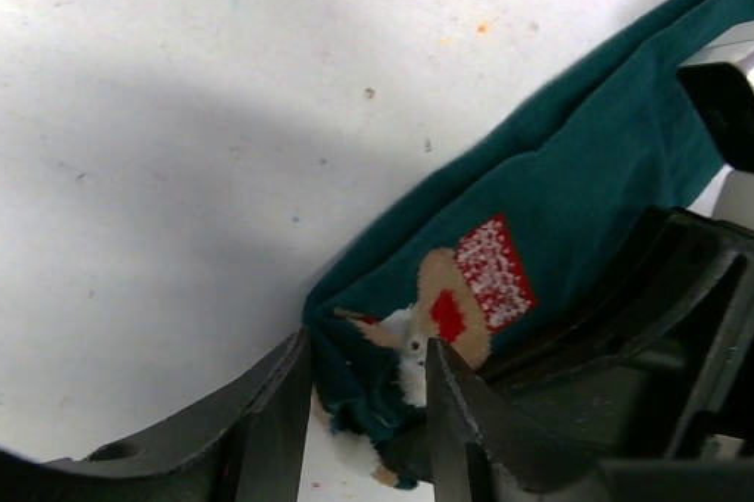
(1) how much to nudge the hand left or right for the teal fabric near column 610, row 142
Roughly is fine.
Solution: The left/right displacement of the teal fabric relative to the tool tip is 0.08 meters to the right.
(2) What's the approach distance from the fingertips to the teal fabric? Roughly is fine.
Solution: Ignoring sideways offset, the teal fabric is ahead of the fingertips along the approach axis by 0.09 meters.
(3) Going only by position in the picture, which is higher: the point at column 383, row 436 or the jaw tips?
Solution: The jaw tips are higher in the picture.
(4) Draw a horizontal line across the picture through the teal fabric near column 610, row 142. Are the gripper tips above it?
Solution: No.
